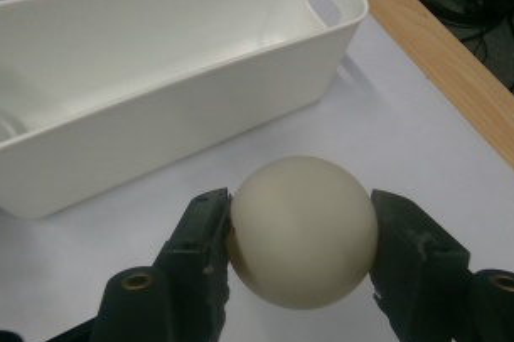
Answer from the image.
how wide would u say the cream ball is
Measure in inches. Tell me briefly.
About 1.4 inches across.
How far away from the viewer does the cream ball sit? Measure in inches. Tell me briefly.
That's 3.4 inches.
